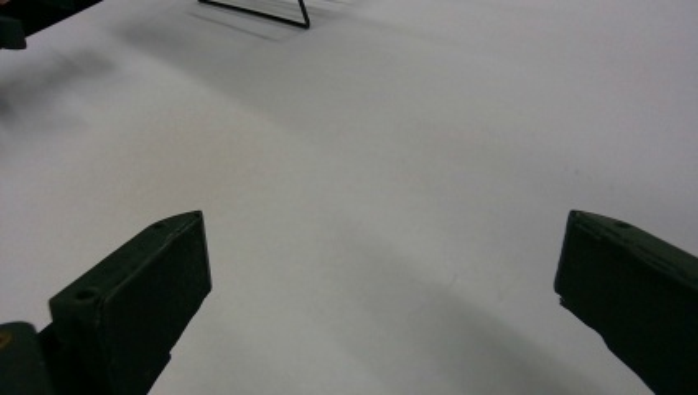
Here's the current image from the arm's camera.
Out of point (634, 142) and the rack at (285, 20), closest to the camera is point (634, 142).
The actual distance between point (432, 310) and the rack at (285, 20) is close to 11.7 inches.
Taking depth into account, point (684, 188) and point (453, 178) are 3.7 inches apart.
